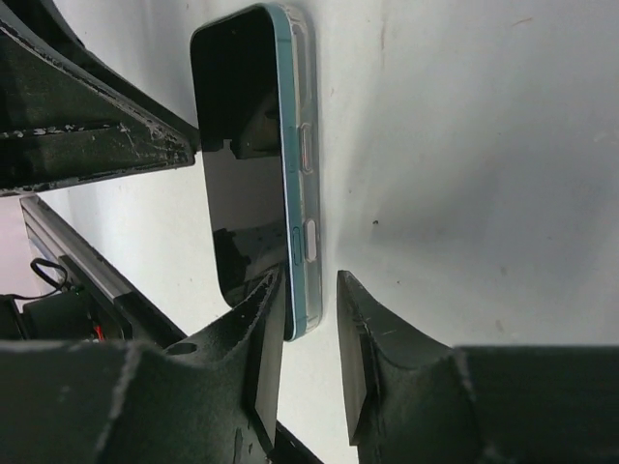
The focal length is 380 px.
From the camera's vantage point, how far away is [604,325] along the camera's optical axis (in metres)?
0.108

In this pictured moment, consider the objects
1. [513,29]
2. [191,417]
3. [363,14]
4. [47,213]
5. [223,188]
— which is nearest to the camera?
[191,417]

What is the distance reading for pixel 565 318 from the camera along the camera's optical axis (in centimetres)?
11.5

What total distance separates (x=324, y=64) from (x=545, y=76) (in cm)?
8.1

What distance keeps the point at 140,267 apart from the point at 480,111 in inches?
12.18

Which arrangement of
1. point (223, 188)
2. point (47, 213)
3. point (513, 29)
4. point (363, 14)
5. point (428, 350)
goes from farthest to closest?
point (47, 213)
point (223, 188)
point (363, 14)
point (513, 29)
point (428, 350)

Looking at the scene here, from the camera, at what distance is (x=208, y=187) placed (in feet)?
0.671

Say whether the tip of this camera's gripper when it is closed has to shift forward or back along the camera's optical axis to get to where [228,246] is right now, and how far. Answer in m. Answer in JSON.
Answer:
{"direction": "forward", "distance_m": 0.054}

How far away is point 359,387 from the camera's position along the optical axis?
78 millimetres

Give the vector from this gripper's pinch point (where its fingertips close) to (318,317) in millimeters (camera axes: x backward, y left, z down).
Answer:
(-36, -4, 24)

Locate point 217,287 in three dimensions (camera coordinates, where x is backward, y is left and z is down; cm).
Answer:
(-25.3, 6.5, 3.6)

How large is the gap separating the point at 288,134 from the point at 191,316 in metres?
0.191

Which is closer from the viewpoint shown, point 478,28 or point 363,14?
point 478,28

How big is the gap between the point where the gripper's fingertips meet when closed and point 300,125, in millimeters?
63

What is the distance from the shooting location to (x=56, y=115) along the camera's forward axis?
0.524 feet

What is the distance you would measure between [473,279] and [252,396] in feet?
0.301

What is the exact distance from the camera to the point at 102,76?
0.200m

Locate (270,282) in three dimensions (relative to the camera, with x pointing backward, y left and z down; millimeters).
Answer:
(-125, 14, 16)

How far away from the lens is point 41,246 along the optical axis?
599 millimetres

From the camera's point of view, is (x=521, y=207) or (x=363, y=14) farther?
(x=363, y=14)

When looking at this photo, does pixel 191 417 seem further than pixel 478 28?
No

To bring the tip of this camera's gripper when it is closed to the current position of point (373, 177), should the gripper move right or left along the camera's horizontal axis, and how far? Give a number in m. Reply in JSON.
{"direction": "right", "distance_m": 0.025}

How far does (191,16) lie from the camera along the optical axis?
0.204 m

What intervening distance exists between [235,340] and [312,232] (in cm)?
9.8

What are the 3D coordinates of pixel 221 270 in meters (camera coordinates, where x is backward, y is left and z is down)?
(-0.216, 0.053, 0.020)

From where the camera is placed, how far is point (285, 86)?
0.150 meters

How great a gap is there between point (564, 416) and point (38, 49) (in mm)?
197
